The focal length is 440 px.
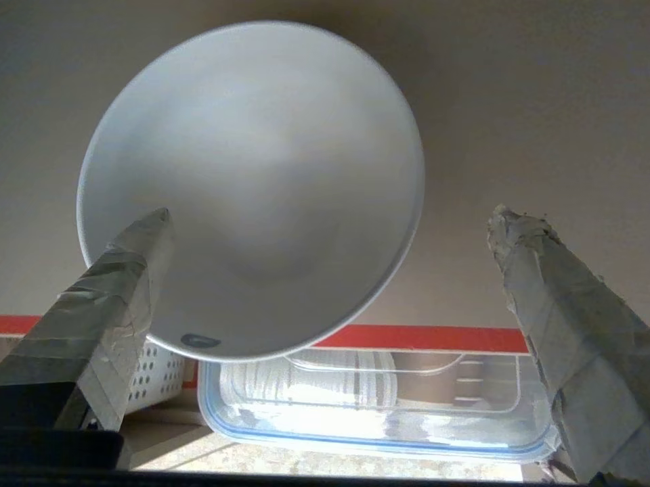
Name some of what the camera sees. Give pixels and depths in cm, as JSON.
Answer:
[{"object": "white perforated basket", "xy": [160, 375], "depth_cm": 53.2}, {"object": "dish", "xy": [252, 182], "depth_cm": 19.4}]

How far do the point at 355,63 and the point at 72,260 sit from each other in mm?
169

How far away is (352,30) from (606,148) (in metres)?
0.13

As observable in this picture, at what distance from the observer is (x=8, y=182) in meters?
0.23

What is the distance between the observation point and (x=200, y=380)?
389mm

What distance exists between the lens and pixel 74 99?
0.24 m

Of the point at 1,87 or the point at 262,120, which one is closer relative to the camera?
the point at 262,120

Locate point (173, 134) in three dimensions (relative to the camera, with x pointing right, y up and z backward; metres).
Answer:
(-0.064, 0.046, -0.181)

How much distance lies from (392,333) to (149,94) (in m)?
0.14

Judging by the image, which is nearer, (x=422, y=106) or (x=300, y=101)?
(x=300, y=101)

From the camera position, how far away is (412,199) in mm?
144

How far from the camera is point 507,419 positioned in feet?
1.13

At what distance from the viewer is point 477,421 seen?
1.142 feet

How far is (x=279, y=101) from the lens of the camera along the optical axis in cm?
18.9

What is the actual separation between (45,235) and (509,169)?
231 millimetres

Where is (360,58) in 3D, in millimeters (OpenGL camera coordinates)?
(12, 67, -157)

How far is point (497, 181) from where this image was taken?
0.650ft

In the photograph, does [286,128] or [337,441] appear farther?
[337,441]
